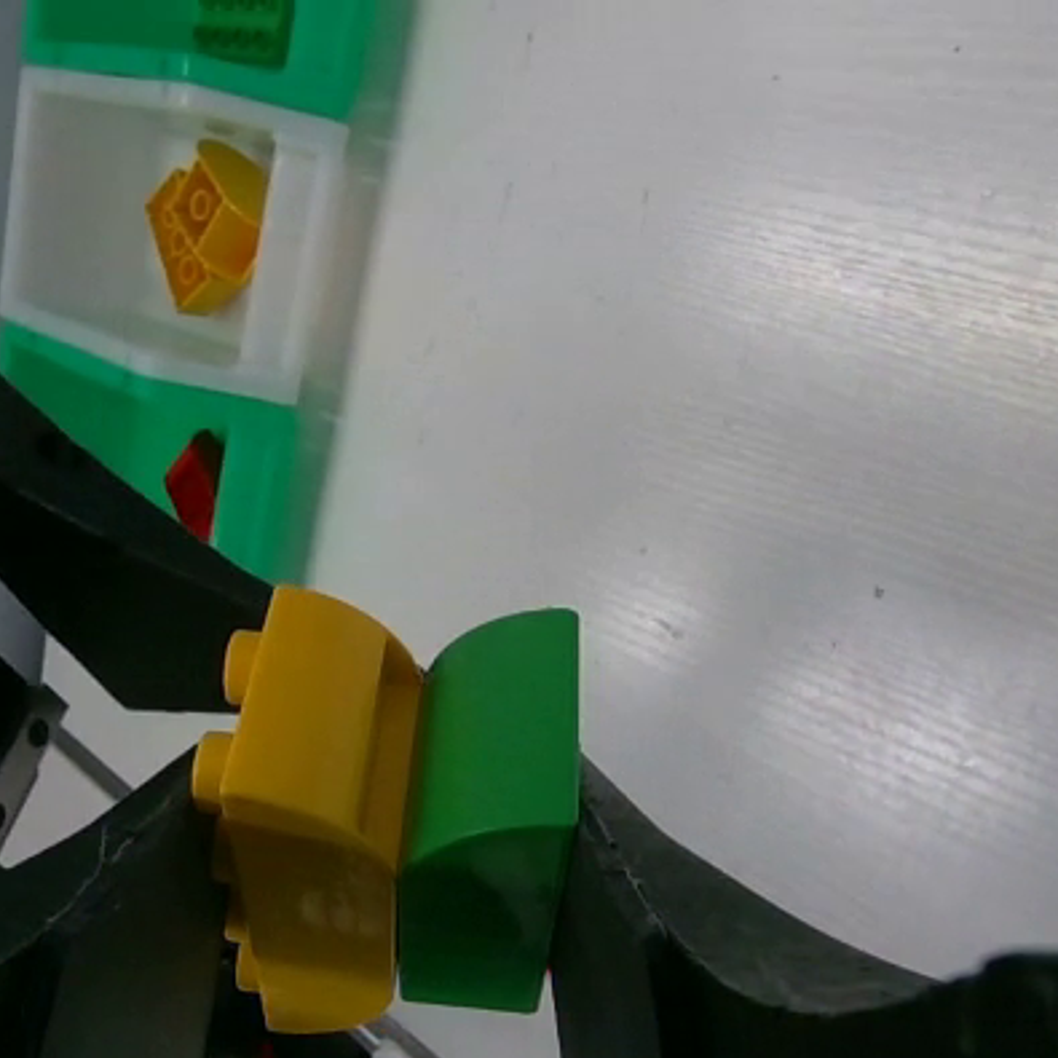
Q: How much jaw opening does the green lego at pixel 499,716 require? Roughly is fine.
A: 2 cm
Q: Let me know the length of the green lego at pixel 499,716. Roughly is fine.
A: 5 cm
Q: I'd like the distance from the camera to the green lego at pixel 499,716. Roughly is fine.
A: 12 cm
